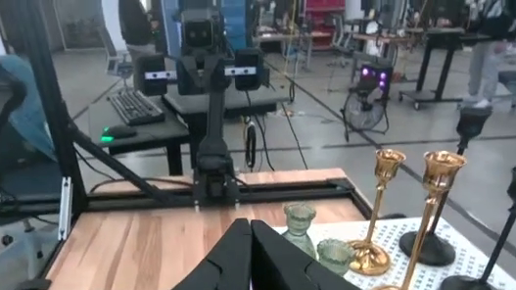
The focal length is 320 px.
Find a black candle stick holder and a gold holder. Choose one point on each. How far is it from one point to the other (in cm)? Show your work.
Black candle stick holder: at (438, 254), depth ≈ 42.7 cm
Gold holder: at (370, 264), depth ≈ 42.4 cm
Difference across the image ≈ 9.4 cm
Depth difference = 42.7 - 42.4 = 0.3 cm
Total distance = sqrt(difference across the image^2 + depth difference^2) = sqrt(9.4^2 + 0.3^2) = 9.4 cm
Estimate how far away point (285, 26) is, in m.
5.08
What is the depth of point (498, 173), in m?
2.75
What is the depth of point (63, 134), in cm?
74.2
